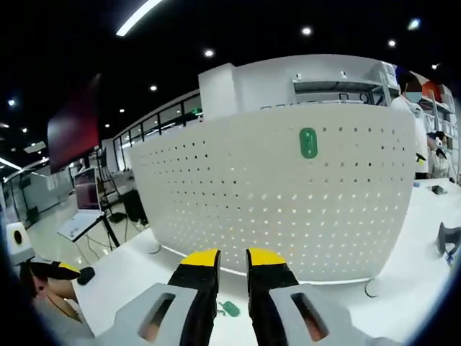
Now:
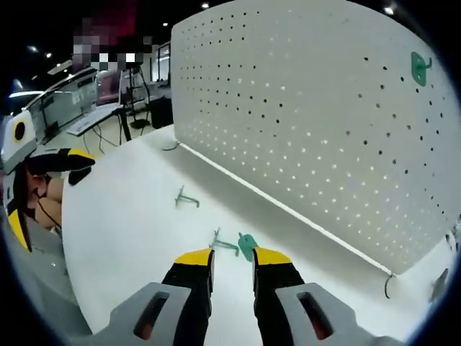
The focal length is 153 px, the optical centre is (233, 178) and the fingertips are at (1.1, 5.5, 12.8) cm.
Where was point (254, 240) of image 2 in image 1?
[233, 304]
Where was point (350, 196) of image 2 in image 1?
[301, 247]
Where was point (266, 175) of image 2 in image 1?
[237, 254]
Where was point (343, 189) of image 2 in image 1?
[293, 245]
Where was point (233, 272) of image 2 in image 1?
[224, 328]
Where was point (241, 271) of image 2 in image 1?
[230, 325]
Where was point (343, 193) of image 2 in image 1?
[295, 248]
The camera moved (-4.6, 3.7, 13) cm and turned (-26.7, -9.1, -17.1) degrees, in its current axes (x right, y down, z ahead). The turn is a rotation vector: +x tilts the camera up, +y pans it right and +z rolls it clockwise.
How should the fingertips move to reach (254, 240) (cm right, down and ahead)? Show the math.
In image 1: (233, 304)
Lens distortion: too large to triangulate
Depth by eye: about 21.7 cm
Right of the camera: about 3.2 cm
Down from the camera: about 9.5 cm
From the fingertips = (right, down, depth) - fingertips = (3.2, 9.5, 21.7) - (1.1, 5.5, 12.8) = (2.1, 4.0, 8.9) cm
Between the fingers? no
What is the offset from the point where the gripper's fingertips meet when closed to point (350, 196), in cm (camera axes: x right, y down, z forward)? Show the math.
In image 1: (301, 247)
Lens distortion: too large to triangulate
Depth by eye: about 17.5 cm
Right of the camera: about 17.3 cm
Down from the camera: about 2.7 cm
From the fingertips = (right, down, depth) - fingertips = (17.3, 2.7, 17.5) - (1.1, 5.5, 12.8) = (16.2, -2.8, 4.7) cm
Between the fingers? no
